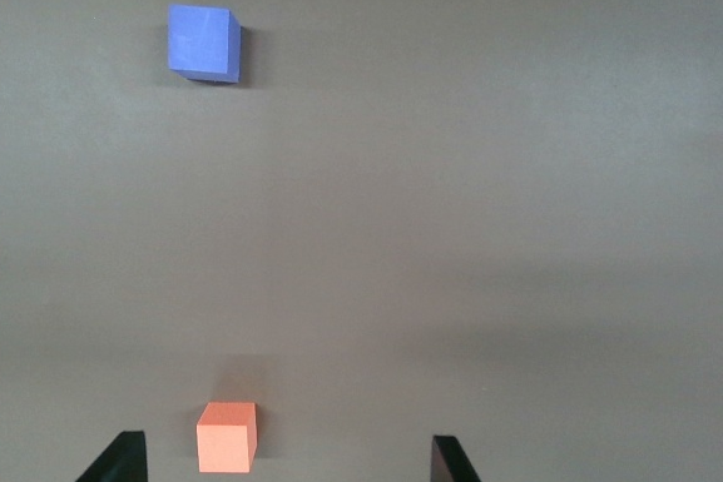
open gripper how much for the blue block?
Options: 30.7cm | 14.8cm | 3.4cm | 7.1cm
Answer: 7.1cm
Checking: how far is the blue block from my camera right now?
Options: 12.1cm | 94.5cm | 47.6cm | 24.0cm
Answer: 47.6cm
